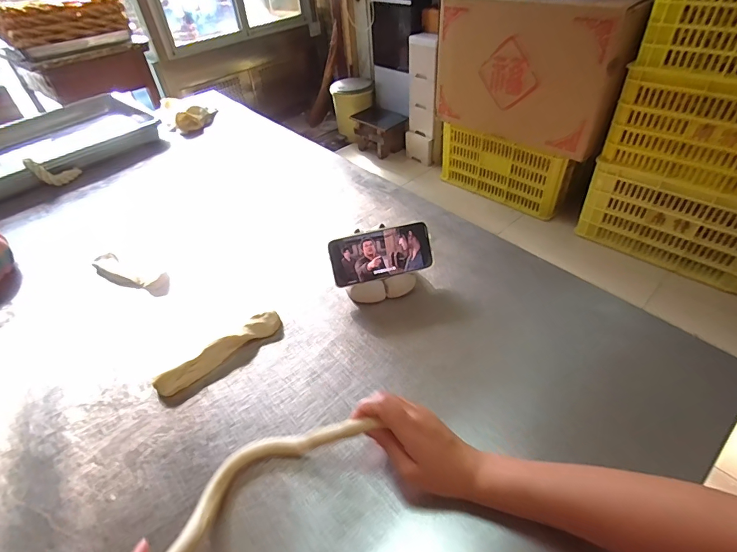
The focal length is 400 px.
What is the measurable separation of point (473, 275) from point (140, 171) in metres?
0.841

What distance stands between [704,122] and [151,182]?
5.498 feet

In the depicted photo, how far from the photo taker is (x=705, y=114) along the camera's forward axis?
1.334 metres

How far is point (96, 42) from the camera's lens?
56.23 inches

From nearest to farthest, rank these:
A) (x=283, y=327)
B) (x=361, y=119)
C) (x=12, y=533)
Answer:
1. (x=12, y=533)
2. (x=283, y=327)
3. (x=361, y=119)

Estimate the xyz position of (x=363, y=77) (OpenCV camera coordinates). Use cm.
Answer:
(-3.0, -125.4, 254.0)

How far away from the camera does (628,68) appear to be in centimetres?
138.1

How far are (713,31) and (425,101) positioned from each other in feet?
3.782

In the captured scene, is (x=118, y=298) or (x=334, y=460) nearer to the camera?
(x=334, y=460)

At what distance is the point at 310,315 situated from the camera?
59.9 centimetres

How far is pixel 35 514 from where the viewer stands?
1.345 ft

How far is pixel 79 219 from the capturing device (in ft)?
2.781

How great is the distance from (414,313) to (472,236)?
8.78 inches

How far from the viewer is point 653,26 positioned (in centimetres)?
129.6

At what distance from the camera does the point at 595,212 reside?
1.659 m

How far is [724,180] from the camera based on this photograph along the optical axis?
136.2 centimetres

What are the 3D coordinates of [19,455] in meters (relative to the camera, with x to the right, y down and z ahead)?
(-0.397, 0.204, 0.457)

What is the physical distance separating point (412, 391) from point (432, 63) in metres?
1.877

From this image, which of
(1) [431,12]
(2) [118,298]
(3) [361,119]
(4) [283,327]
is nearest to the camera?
(4) [283,327]

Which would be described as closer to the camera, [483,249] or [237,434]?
[237,434]

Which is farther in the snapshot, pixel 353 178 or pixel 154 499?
pixel 353 178

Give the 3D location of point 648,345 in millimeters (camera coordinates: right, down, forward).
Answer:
(374, 92, 538)

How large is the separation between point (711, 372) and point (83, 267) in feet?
3.200
